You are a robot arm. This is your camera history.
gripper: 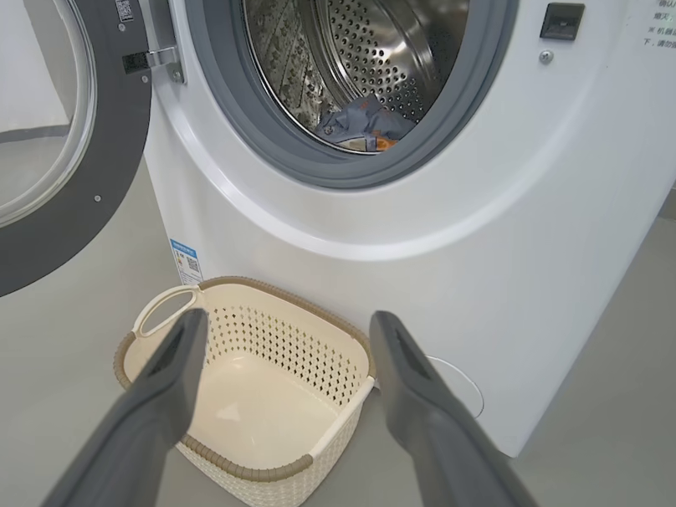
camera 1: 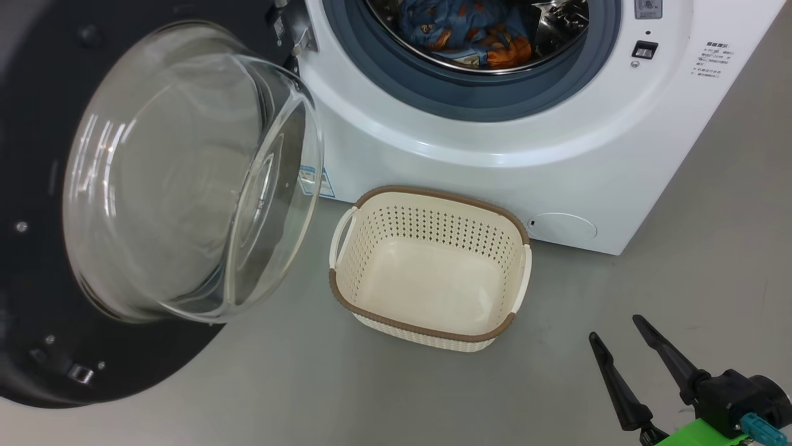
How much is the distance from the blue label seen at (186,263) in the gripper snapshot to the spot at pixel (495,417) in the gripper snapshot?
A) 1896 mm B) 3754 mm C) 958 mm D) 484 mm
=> D)
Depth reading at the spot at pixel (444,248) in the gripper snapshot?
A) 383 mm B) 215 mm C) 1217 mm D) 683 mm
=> A)
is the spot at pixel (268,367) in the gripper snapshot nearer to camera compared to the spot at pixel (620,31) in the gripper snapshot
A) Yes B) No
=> B)
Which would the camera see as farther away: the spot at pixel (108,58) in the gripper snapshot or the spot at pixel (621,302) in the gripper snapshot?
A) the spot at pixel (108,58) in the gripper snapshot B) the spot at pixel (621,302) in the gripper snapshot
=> B)
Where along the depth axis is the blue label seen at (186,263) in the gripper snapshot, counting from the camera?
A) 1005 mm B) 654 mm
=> B)
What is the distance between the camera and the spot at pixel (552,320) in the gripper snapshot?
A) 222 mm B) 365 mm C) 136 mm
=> B)
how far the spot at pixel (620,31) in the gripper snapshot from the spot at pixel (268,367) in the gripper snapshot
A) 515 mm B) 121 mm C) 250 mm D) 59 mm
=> A)
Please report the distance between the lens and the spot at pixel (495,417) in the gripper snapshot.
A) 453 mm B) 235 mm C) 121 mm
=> A)
